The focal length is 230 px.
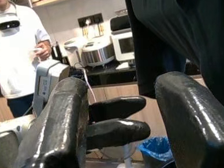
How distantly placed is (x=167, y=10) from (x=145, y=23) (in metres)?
0.132

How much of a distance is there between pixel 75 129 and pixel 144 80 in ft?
1.773

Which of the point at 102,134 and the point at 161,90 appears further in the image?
the point at 102,134

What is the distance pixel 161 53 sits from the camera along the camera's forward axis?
58.2cm

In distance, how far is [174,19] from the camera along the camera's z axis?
0.377m

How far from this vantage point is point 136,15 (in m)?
0.528

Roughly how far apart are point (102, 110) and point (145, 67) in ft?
1.073

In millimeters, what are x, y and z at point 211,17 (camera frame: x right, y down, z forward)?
(109, -73, 259)

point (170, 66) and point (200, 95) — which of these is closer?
point (200, 95)

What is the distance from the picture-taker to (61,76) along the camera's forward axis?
240mm

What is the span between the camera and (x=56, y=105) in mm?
71

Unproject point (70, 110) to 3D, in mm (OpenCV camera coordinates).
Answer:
(-12, 8, 68)

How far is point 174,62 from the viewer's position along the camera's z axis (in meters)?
0.588

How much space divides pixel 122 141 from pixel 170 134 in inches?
5.56

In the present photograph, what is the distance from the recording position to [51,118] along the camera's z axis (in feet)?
0.215

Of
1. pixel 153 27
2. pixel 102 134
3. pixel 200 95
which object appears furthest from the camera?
pixel 153 27

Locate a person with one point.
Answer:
(10,42)

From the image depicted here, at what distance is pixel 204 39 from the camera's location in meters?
0.282
